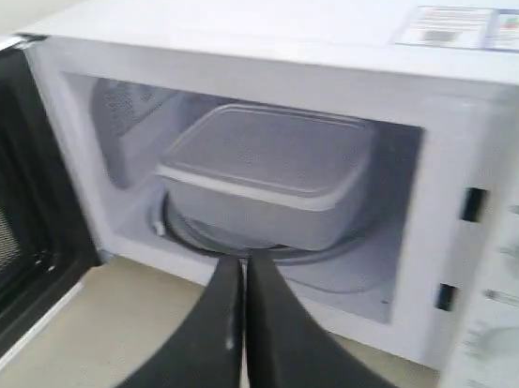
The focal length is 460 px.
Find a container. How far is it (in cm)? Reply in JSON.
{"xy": [273, 174], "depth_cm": 40.1}
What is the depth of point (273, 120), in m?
0.485
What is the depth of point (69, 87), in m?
0.378
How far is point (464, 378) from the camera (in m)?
0.286
